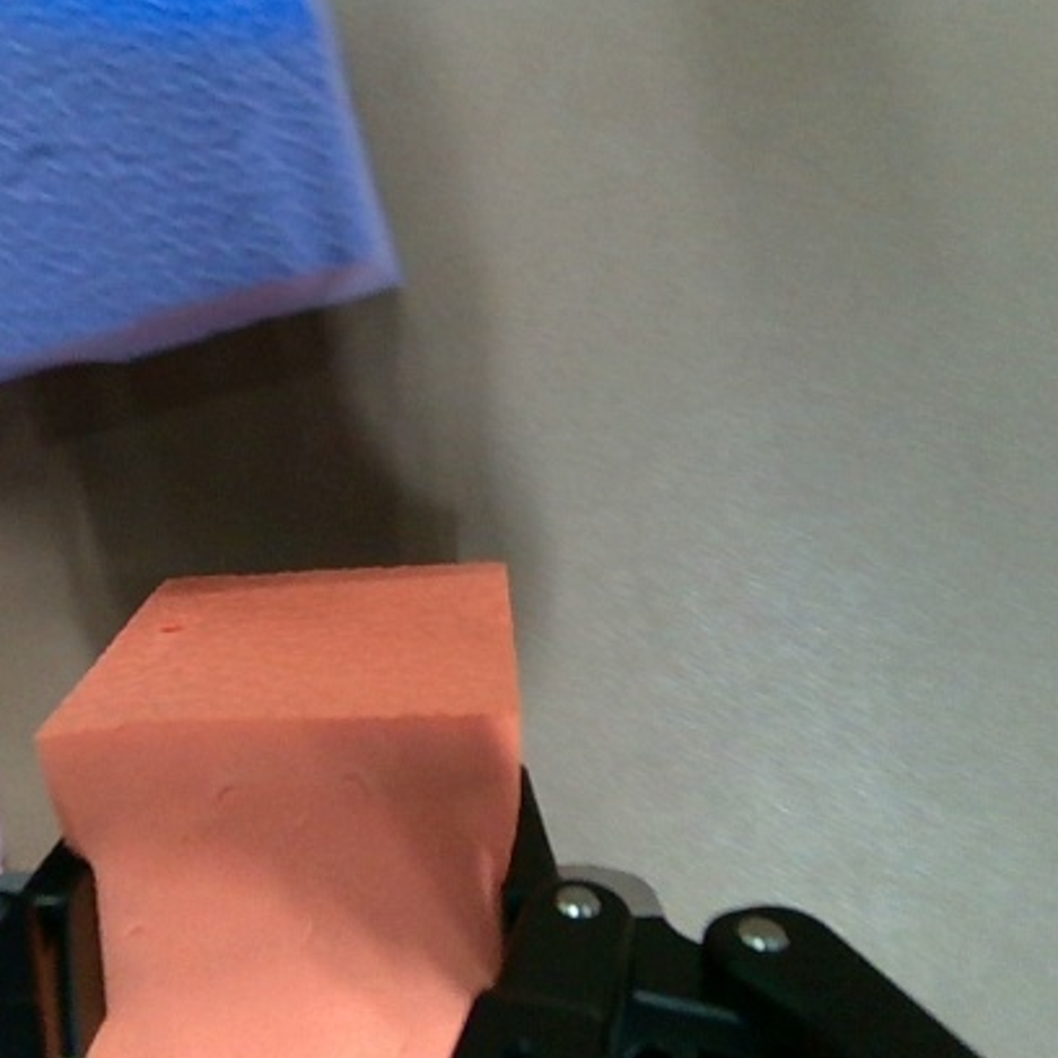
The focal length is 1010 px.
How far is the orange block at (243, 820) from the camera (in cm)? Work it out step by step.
Actual size ≈ 5.4 cm
Edges: (63, 827), (517, 811)
Apparent size = √((517 - 63)² + (827 - 811)²) = 454 px
Distance from the camera = focal length × actual size / apparent size = 1010 × 5.4 / 454 = 12.0 cm
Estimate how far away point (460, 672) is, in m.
0.125
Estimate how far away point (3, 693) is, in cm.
21.0
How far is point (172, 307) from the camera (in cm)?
13.7
